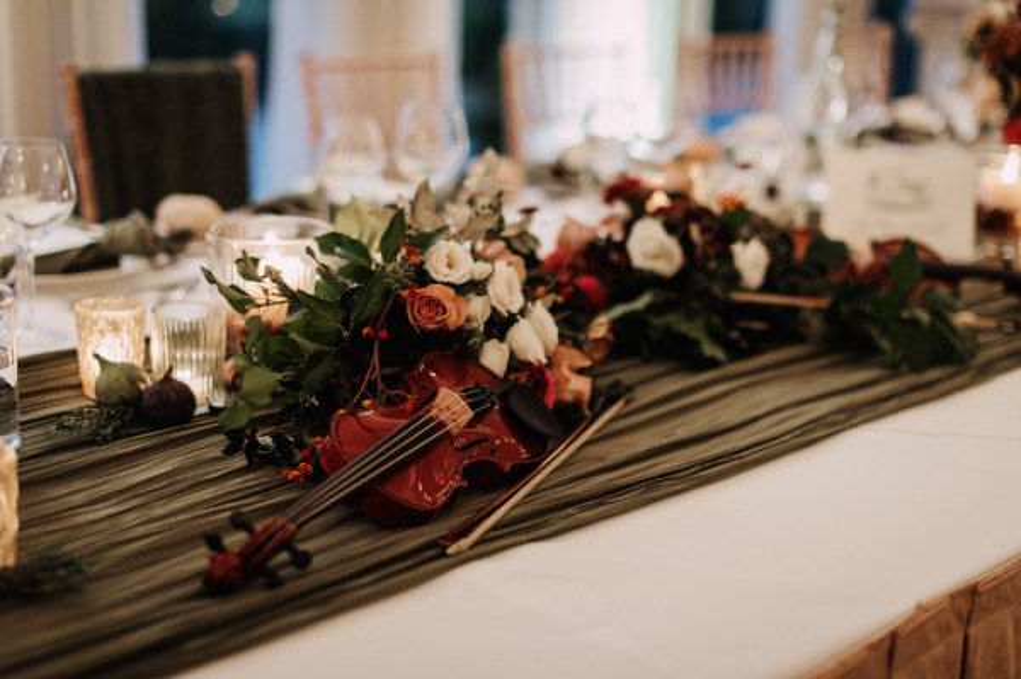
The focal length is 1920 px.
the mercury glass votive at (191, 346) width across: 0.06 m
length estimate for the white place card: 0.17 m
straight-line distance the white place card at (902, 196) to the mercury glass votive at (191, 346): 0.94 m
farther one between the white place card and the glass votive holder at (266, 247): the white place card
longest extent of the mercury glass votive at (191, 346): 0.09 m
